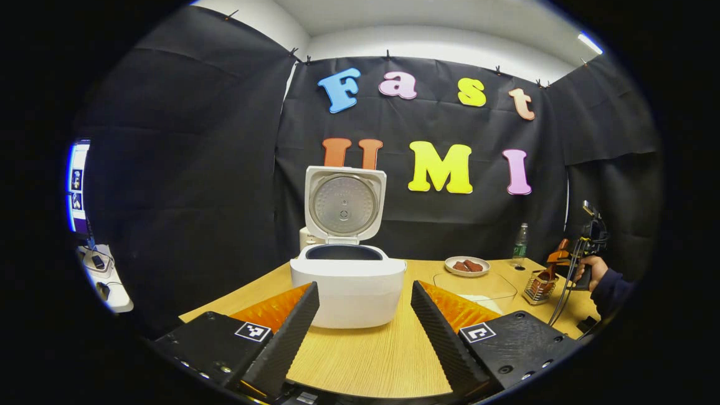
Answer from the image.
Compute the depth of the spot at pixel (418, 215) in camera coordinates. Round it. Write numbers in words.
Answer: ninety-eight centimetres
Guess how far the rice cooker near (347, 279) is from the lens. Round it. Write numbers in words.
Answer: thirty-two centimetres
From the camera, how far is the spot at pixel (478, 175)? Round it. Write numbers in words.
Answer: ninety-three centimetres
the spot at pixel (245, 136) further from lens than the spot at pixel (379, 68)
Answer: no
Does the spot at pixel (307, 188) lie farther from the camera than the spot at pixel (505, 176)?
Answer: no
